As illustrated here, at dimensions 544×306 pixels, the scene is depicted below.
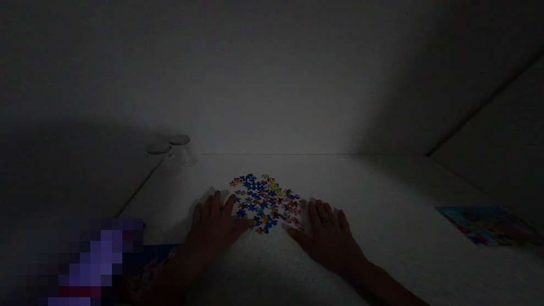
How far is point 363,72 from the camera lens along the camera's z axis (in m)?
0.549

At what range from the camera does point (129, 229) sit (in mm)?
347

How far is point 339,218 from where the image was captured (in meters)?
0.408

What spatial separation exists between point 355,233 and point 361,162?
0.344 m

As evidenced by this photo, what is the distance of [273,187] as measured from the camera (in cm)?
47.4

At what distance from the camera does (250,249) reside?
1.098 ft

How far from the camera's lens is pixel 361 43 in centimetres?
51.5

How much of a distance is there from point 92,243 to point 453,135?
943 millimetres

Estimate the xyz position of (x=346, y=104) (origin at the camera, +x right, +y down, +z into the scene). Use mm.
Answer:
(249, -222, 599)

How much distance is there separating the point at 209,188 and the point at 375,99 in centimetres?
62.4

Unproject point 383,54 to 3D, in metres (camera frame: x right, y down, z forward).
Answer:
(0.326, -0.388, 0.521)

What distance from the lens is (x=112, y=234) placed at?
30.2 cm

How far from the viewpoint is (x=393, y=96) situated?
569mm

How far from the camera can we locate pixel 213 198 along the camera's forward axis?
15.66 inches

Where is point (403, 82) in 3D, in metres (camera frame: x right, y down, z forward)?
(0.396, -0.285, 0.549)
